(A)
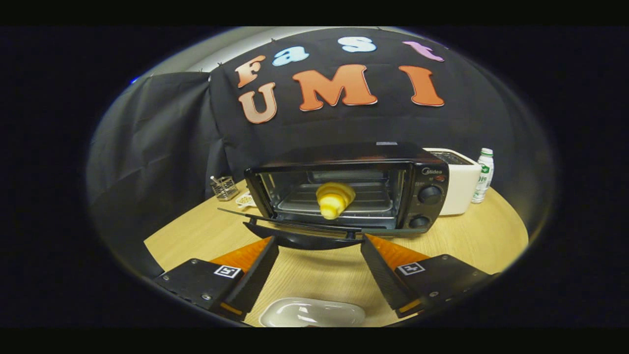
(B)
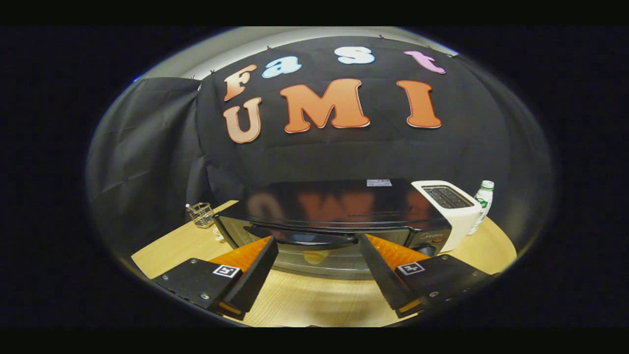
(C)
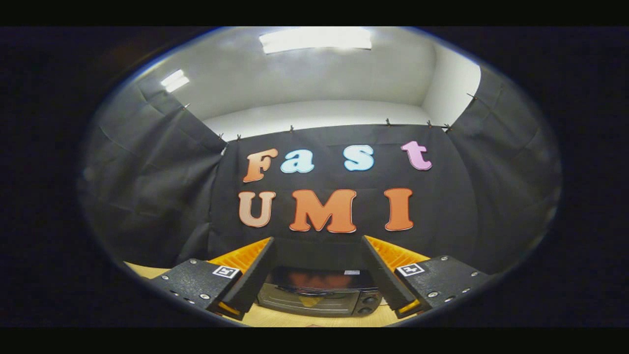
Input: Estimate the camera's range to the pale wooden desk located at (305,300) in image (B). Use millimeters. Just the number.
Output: 217
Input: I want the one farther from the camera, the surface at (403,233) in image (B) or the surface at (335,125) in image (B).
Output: surface at (335,125) in image (B)
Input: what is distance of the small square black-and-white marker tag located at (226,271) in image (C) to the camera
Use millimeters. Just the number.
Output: 68
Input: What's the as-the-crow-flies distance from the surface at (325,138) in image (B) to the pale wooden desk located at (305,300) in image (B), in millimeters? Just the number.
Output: 694
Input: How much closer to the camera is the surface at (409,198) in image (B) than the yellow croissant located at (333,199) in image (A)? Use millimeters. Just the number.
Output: 47
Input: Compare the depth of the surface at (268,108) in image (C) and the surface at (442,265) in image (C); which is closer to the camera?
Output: surface at (442,265) in image (C)
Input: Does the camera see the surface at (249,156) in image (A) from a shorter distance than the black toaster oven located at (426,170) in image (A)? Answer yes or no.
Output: no
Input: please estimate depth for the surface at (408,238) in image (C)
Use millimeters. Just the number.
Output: 747
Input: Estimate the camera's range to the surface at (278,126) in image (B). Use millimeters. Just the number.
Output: 746
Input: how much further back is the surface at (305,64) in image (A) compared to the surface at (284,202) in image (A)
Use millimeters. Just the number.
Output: 239
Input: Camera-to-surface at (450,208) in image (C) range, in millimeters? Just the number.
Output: 745
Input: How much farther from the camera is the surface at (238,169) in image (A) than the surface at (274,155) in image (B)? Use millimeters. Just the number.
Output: 264
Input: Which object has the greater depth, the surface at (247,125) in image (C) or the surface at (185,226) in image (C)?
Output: surface at (247,125) in image (C)
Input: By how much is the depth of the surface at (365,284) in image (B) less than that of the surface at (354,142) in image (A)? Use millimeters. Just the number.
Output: 544
